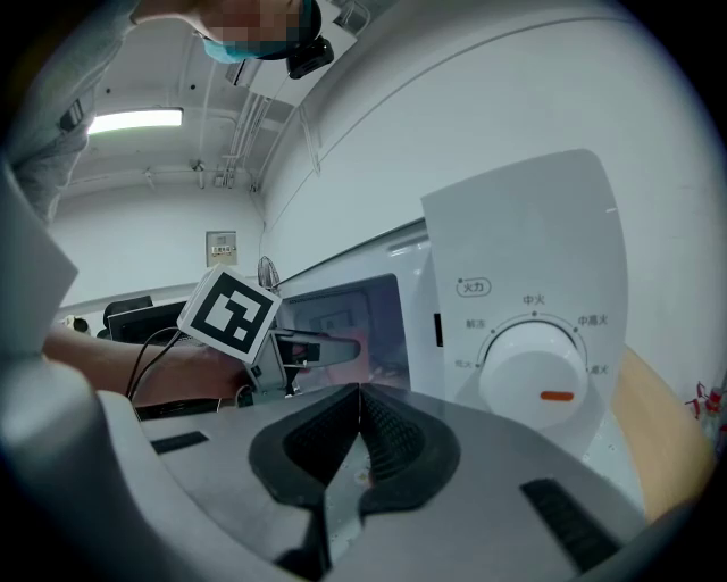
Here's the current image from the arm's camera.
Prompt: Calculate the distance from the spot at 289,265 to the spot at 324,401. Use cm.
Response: Roughly 195.7 centimetres.

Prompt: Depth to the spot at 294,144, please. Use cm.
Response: Roughly 144.9 centimetres.

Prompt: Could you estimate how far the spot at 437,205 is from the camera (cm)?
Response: Roughly 6.8 centimetres.

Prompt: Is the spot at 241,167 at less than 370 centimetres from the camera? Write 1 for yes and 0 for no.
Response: 1

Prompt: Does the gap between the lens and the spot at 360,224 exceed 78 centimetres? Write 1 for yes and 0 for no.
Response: 1

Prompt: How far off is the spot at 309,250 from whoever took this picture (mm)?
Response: Roughly 1471 millimetres.

